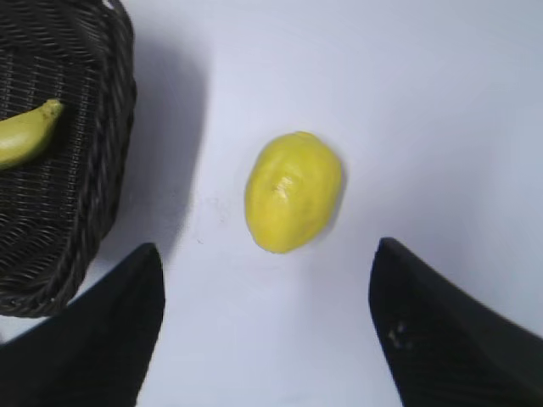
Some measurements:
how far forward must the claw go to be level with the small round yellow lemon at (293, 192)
Approximately 14 centimetres.
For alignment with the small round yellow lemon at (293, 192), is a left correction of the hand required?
No.
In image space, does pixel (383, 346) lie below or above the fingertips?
Below.
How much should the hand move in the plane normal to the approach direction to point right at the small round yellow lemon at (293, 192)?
2 centimetres to the right, 4 centimetres down.
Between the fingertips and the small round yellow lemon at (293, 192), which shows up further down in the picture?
The fingertips.
